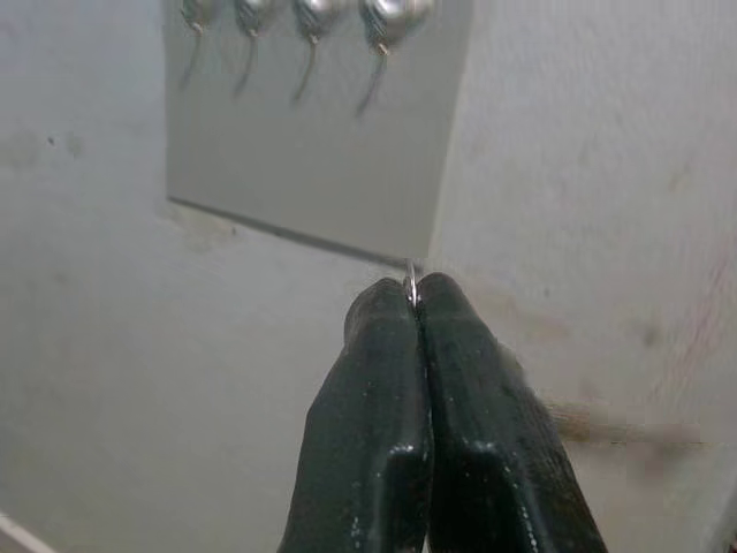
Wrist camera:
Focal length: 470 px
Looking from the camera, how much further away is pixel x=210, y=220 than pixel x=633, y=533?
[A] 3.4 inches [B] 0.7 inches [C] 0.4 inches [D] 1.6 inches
A
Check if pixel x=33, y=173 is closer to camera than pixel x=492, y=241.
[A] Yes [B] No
B
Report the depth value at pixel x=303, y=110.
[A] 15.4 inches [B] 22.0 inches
A
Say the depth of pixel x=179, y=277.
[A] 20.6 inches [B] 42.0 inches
A
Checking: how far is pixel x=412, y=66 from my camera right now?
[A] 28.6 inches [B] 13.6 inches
B
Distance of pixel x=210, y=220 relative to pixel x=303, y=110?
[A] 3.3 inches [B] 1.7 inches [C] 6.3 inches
C
